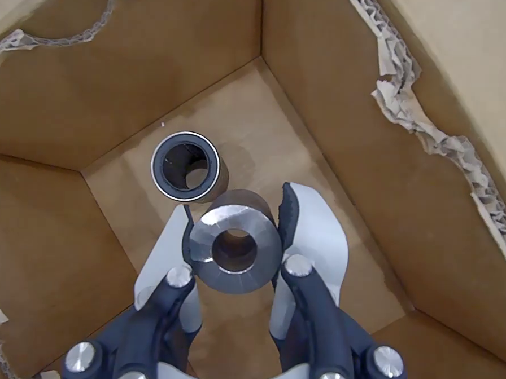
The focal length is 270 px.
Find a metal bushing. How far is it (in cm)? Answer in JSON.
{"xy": [187, 167], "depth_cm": 25.0}
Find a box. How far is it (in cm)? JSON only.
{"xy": [328, 62], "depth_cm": 15.7}
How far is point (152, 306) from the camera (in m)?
0.080
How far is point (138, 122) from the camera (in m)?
0.251
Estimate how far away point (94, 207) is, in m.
0.258
